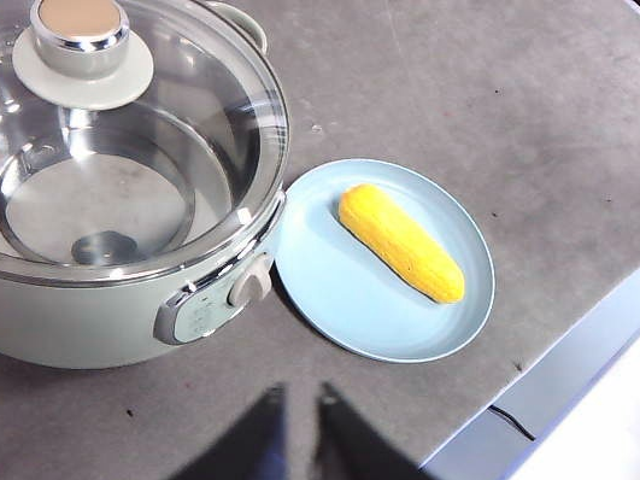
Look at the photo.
required jaw opening for the corn = 0.043 m
length estimate for the corn = 0.134 m
lens-to-lid located at [42, 186] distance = 0.396 m
estimated depth of the plate = 0.455 m
